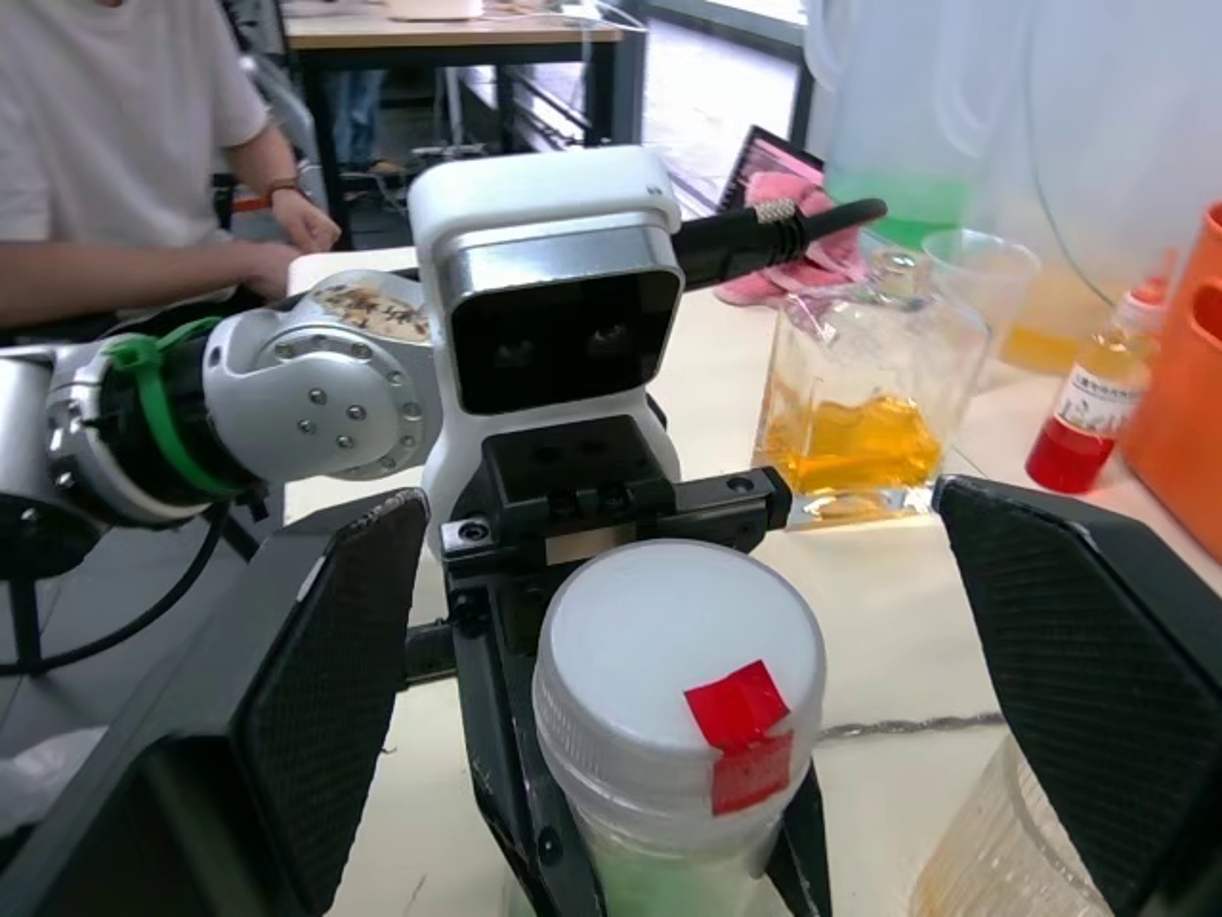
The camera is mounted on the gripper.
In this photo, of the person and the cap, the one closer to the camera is the cap.
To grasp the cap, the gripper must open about 3.9cm.
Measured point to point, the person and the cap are 104.2cm apart.
